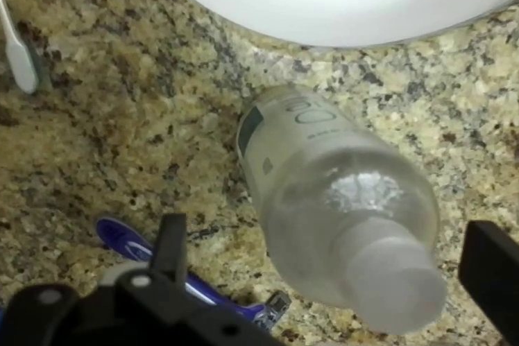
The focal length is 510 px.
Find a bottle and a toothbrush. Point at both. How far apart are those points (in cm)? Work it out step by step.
Bottle: at (342, 195), depth ~ 15.1 cm
Toothbrush: at (24, 71), depth ~ 24.4 cm
Difference across the image ~ 14.4 cm
Depth difference = 24.4 - 15.1 = 9.3 cm
Total distance = sqrt(difference across the image**2 + depth difference**2) = sqrt(14.4**2 + 9.3**2) = 17.1 cm
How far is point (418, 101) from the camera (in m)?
0.281
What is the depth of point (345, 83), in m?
0.274
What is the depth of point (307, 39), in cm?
27.2
